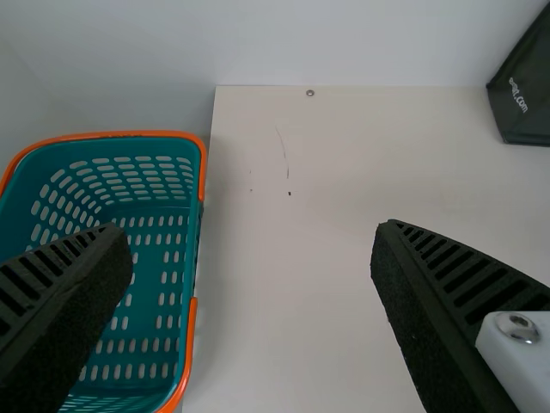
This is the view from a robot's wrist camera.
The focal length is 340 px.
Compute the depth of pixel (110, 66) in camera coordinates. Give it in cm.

59.1 cm

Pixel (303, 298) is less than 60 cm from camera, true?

yes

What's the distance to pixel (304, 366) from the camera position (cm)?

41.3 cm

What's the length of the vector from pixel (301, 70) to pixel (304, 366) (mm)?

476 mm

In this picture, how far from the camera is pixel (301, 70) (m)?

0.597 m

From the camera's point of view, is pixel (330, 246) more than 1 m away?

no

